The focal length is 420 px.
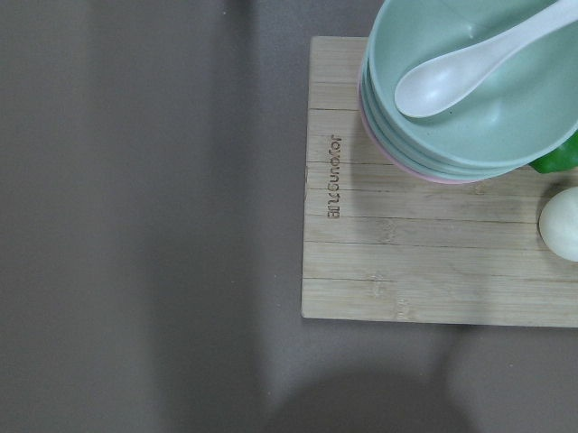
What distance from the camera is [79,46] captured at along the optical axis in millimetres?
371

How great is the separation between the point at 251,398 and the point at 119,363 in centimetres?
11.9

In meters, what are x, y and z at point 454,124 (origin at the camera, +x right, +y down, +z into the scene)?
(0.118, -0.064, 0.298)

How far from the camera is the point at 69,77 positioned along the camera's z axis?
1.216 feet

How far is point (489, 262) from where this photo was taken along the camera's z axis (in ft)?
1.15

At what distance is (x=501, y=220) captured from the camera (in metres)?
0.35

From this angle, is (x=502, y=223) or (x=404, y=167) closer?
(x=404, y=167)

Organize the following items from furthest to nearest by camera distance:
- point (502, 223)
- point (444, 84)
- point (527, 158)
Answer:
point (502, 223) > point (444, 84) > point (527, 158)

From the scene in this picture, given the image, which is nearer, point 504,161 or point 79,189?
point 504,161

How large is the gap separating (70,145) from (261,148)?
0.555ft

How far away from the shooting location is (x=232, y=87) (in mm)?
368

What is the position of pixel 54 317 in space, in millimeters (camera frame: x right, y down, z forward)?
(-206, 91, 364)

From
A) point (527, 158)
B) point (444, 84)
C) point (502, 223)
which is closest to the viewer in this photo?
point (527, 158)

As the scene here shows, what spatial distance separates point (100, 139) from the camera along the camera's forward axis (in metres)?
0.37

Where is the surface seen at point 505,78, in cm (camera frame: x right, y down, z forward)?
(15.2, -9.6, 29.2)

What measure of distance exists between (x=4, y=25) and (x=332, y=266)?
364mm

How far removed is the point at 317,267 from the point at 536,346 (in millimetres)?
201

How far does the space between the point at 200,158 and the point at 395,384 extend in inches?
10.20

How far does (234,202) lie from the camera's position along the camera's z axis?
365 mm

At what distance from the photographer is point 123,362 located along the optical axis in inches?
14.26

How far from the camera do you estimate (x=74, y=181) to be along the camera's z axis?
0.37 meters

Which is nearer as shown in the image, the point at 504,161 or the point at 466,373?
the point at 504,161

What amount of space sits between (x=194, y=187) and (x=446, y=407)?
289 millimetres
